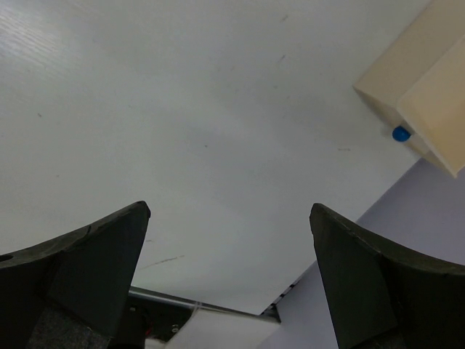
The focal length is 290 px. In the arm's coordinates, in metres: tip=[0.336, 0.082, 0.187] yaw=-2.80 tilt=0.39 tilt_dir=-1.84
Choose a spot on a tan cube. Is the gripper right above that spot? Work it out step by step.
Tan cube: pixel (414, 85)
Spot straight below the gripper: (196, 102)
Offset right in the picture ≈ 0.195 m
Offset up in the picture ≈ 0.024 m
Picture right, in the arm's axes = (cos(yaw), sin(yaw)) = (cos(-2.80), sin(-2.80)) = (-0.942, -0.335)
Picture up, in the arm's axes = (-sin(yaw), cos(yaw)) = (0.335, -0.942)
Move = offset right × picture right + offset up × picture up = 0.195 × (-0.942, -0.335) + 0.024 × (0.335, -0.942) = (-0.176, -0.088) m
Target = tip + move = (0.336, 0.082) + (-0.176, -0.088) = (0.160, -0.006) m
Length of the move = √((-0.176)² + (-0.088)²) = 0.197 m
Lined up (within 0.02 m)? 0.197 ≥ 0.02, so no
